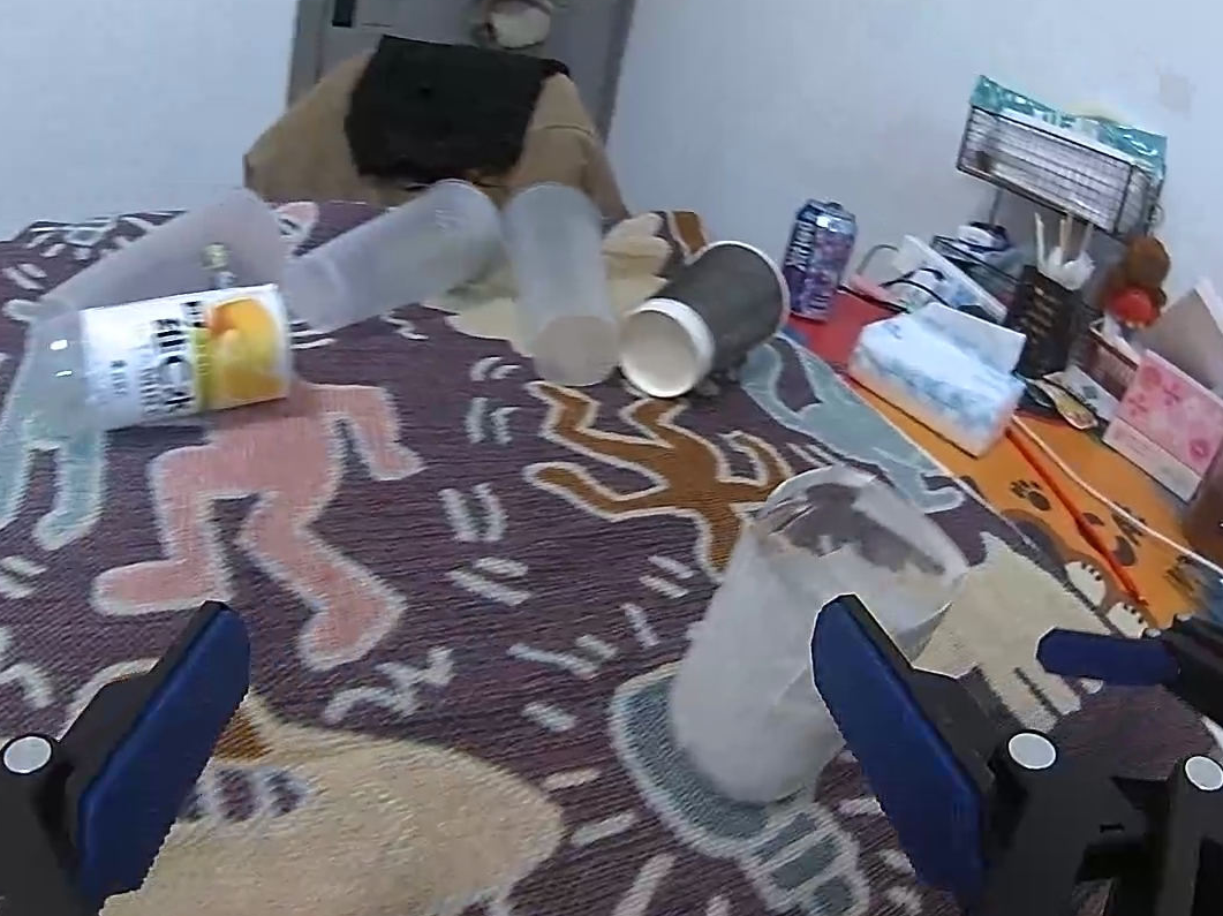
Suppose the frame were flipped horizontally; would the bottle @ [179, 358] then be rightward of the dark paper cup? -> Yes
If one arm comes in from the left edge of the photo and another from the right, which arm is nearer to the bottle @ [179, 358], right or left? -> Left
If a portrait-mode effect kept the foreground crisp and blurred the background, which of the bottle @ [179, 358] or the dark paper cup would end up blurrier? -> The dark paper cup
